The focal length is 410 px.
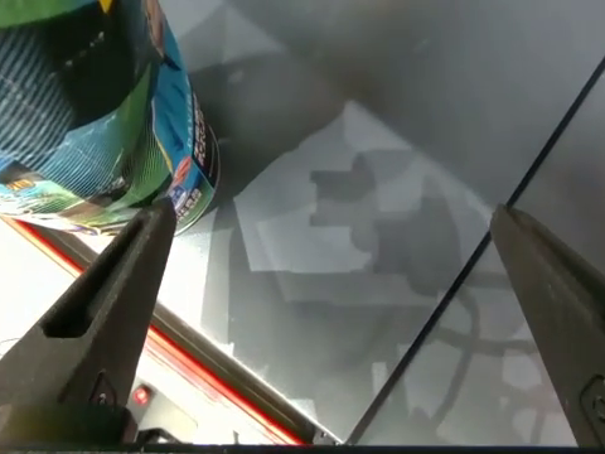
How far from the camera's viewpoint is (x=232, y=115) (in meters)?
0.189

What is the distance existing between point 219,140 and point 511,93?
0.148 m

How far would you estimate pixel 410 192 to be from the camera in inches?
7.47

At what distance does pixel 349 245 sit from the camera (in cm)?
18.2

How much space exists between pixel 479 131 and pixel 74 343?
19.3cm

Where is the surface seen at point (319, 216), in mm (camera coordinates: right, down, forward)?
(8, -5, 183)

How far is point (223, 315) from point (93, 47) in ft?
0.398

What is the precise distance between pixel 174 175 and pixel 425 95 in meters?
0.133

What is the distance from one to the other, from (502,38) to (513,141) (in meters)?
0.058

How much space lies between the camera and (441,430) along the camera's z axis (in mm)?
170

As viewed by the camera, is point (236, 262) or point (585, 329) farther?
point (236, 262)

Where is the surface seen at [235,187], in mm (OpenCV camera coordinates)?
(-30, -17, 182)

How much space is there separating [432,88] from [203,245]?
0.439 ft

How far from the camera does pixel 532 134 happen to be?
0.203 m

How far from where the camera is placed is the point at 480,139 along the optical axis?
0.199 metres

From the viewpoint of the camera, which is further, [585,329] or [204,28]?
[204,28]

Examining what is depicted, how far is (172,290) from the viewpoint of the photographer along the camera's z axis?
6.75 inches

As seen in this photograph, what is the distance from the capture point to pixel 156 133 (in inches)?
4.15

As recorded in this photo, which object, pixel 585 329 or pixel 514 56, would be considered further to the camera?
pixel 514 56

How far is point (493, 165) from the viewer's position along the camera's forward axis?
0.197 metres

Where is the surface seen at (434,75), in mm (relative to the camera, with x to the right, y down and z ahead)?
(66, -76, 203)
